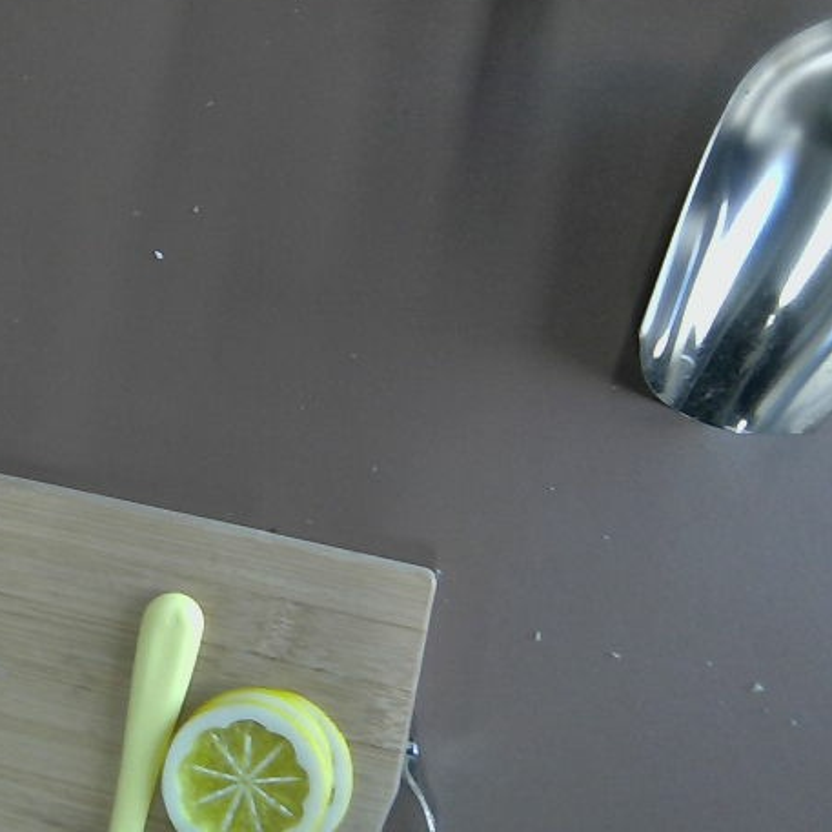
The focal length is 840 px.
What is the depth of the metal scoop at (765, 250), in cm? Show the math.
Real size ≈ 12.6 cm
Endpoints: (765, 55), (765, 430)
Apparent size = 430 − 55 = 375 px
Depth = focal length × real size ÷ apparent size = 840 × 12.6 ÷ 375 = 28.2 cm
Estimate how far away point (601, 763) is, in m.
0.31
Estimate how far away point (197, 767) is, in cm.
29.7
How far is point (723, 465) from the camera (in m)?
0.31
